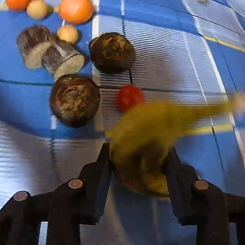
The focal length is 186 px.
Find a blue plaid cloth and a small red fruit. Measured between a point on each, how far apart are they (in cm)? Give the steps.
Blue plaid cloth: pixel (199, 47), depth ≈ 26.1 cm
Small red fruit: pixel (130, 97), depth ≈ 15.8 cm
Offset across the image ≈ 12.6 cm
Depth offset = 26.1 - 15.8 = 10.3 cm
Total distance = sqrt(offset across the image^2 + depth offset^2) = sqrt(12.6^2 + 10.3^2) = 16.3 cm
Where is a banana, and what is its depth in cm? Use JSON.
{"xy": [154, 128], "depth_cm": 8.9}
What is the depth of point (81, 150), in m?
0.141
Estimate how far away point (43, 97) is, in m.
0.148
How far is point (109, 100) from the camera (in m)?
0.172
